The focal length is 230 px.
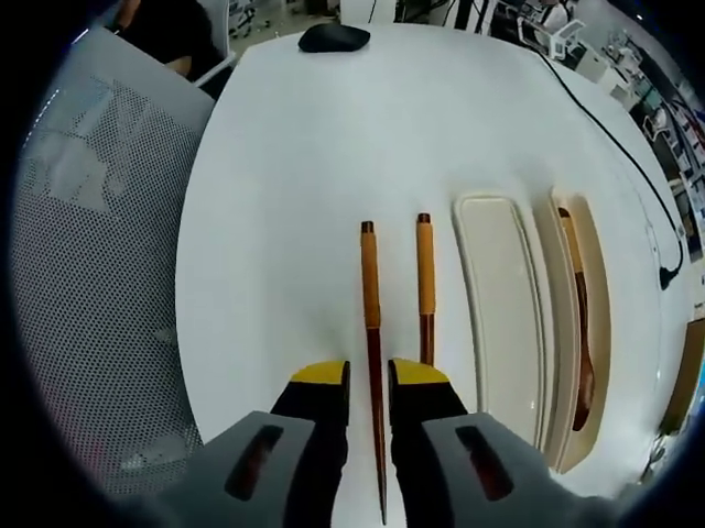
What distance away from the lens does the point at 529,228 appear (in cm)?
14.2

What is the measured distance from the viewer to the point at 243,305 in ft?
0.44

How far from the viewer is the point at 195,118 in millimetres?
186

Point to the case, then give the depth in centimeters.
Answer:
(501, 319), 12.7 centimeters

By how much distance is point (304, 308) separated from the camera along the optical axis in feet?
0.44

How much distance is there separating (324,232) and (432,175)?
0.09 m

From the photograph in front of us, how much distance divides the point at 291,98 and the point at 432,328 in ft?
0.78

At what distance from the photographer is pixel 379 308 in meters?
0.13

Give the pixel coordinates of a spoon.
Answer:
(581, 319)

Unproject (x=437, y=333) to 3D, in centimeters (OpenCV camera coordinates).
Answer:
(4.3, 4.4, 12.8)

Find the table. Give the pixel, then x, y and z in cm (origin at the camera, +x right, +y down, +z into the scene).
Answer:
(286, 164), at (-5.9, -7.2, 16.2)

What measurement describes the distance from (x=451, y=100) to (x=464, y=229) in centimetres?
14.4

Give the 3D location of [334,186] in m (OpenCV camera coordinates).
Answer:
(-0.020, -0.050, 0.155)

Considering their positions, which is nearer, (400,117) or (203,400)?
(203,400)

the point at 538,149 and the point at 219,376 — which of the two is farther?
the point at 538,149

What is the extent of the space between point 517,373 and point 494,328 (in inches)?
1.55

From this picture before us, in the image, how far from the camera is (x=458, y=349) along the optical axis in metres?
0.12

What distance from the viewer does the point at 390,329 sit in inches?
5.09

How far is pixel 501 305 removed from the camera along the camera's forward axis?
0.424 feet
